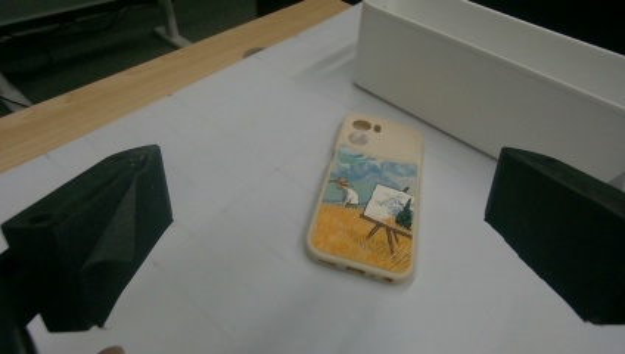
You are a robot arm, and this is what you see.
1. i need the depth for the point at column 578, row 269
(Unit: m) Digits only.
0.073
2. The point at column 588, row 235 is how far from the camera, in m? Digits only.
0.070
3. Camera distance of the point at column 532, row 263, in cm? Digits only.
8.3
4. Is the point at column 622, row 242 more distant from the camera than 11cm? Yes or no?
no
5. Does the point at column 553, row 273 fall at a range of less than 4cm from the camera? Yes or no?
no
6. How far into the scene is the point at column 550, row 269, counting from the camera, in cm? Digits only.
7.9
